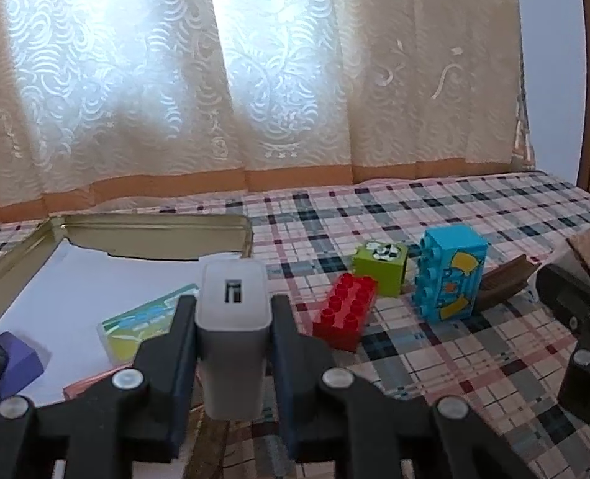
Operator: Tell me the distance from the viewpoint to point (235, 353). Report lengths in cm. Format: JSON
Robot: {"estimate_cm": 10.8}
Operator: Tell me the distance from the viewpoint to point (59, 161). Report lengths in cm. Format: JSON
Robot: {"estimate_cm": 41.5}
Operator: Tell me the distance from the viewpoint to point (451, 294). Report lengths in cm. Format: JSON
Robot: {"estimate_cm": 25.3}
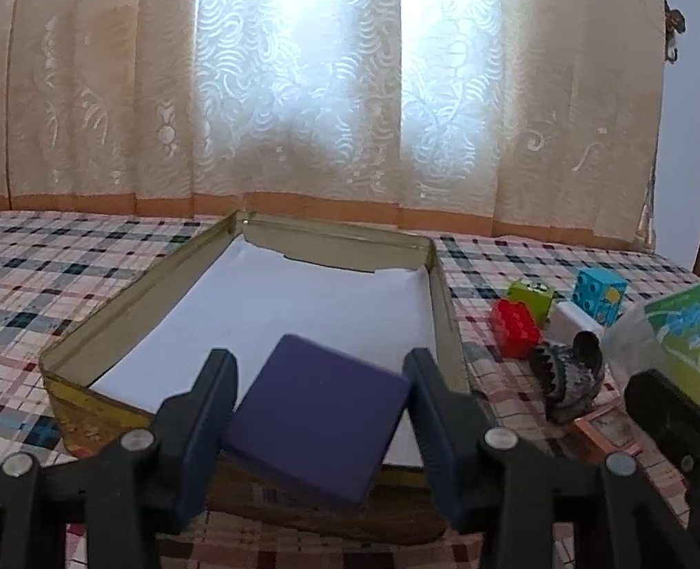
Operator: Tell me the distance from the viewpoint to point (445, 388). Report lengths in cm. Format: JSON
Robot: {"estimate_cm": 10.0}
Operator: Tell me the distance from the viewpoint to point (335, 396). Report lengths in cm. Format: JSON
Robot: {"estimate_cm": 10.5}
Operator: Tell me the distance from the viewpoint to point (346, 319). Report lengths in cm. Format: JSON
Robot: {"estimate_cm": 32.7}
